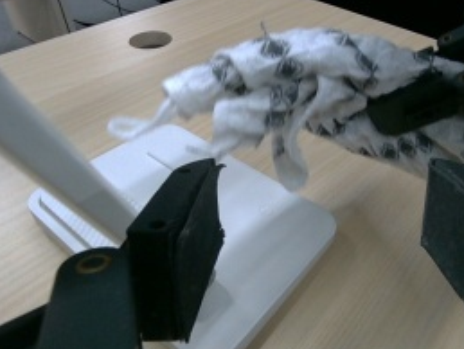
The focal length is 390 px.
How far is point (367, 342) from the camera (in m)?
0.207
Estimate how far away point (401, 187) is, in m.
0.296
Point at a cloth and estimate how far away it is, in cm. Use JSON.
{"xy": [292, 81], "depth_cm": 15.8}
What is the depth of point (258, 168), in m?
0.304
